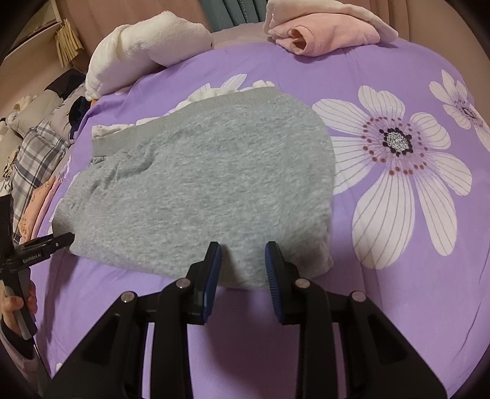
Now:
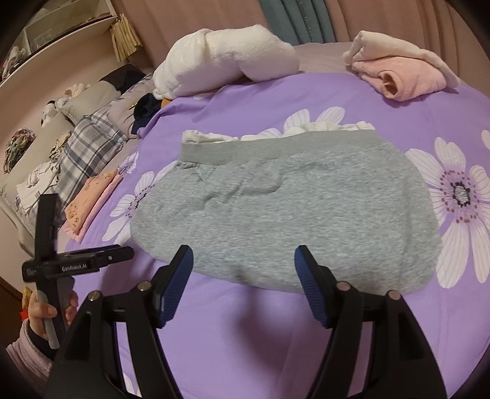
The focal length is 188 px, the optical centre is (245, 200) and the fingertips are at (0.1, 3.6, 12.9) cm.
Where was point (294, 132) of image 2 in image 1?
[181, 106]
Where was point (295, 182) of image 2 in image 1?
[166, 155]
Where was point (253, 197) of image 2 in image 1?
[127, 179]
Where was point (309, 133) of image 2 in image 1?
[194, 104]
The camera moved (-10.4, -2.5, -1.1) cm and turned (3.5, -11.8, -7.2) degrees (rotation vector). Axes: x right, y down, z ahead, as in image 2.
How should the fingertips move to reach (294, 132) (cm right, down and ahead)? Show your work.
Same point in image 1: (181, 106)
Lens distortion: too large to triangulate
Depth by eye ≈ 28.6 cm
Right of the camera ≈ 7.9 cm
Down from the camera ≈ -11.2 cm
From the fingertips = (right, down, depth) − fingertips = (7.9, -11.2, 28.6) − (0.1, 3.6, 12.9) = (7.8, -14.8, 15.7) cm
Would the fingertips close on that exact spot? no
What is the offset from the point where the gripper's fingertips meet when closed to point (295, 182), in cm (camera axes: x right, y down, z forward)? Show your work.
Same point in image 1: (166, 155)
Lens distortion: too large to triangulate
Depth by eye ≈ 22.3 cm
Right of the camera = (x − centre x) × depth ÷ focal length = (295 − 245) × 22.3 ÷ 188 = 5.9 cm
Down from the camera = (y − centre y) × depth ÷ focal length = (182 − 200) × 22.3 ÷ 188 = -2.1 cm
From the fingertips = (right, down, depth) − fingertips = (5.9, -2.1, 22.3) − (0.1, 3.6, 12.9) = (5.8, -5.7, 9.4) cm
Would the fingertips close on that exact spot? no
